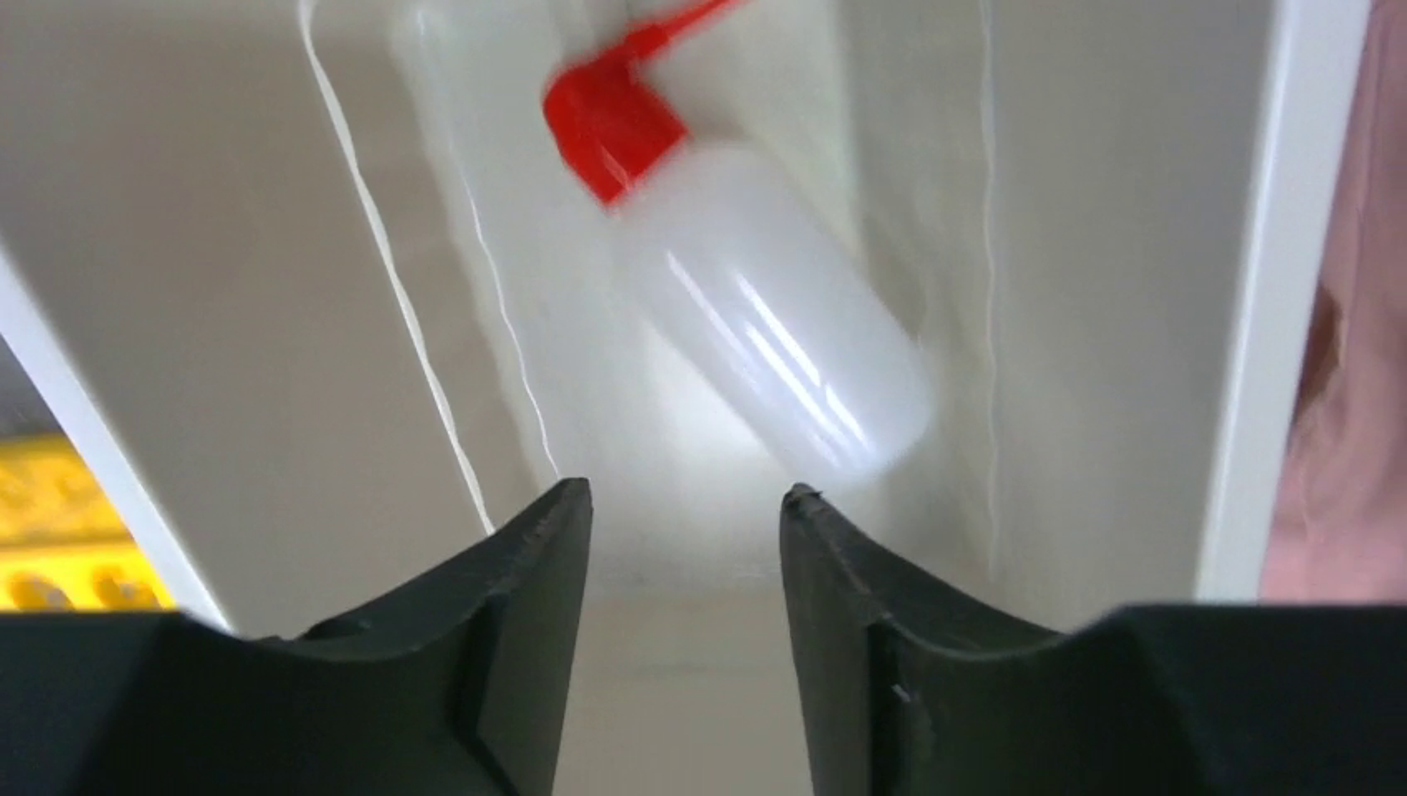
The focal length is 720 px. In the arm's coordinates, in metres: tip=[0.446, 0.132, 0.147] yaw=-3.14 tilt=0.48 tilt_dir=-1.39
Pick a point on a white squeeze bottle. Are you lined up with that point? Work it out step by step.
White squeeze bottle: at (828, 388)
Spot straight below the gripper: (715, 325)
Gap right in the image ≈ 0.036 m
Gap up in the image ≈ -0.001 m
Image right, in the arm's axes = (cos(yaw), sin(yaw)) = (cos(-3.14), sin(-3.14)) = (-1.000, -0.002)
Image up, in the arm's axes = (-sin(yaw), cos(yaw)) = (0.002, -1.000)
Move = gap right · image right + gap up · image up = 0.036 · (-1.000, -0.002) + (-0.001) · (0.002, -1.000) = (-0.036, 0.001) m
Goal = tip + move = (0.446, 0.132) + (-0.036, 0.001) = (0.410, 0.133) m
Length of the move = √((-0.036)² + 0.001²) = 0.036 m
Lined up (within 0.02 m)? 0.036 ≥ 0.02, so no
